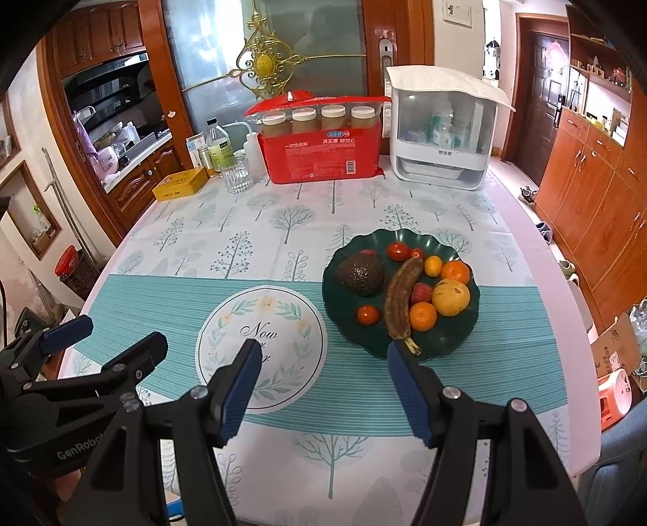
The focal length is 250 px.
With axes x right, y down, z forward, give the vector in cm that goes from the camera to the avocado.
(4.9, -0.7, 33.3)
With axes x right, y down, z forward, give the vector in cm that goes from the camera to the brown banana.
(10.4, 1.1, 32.7)
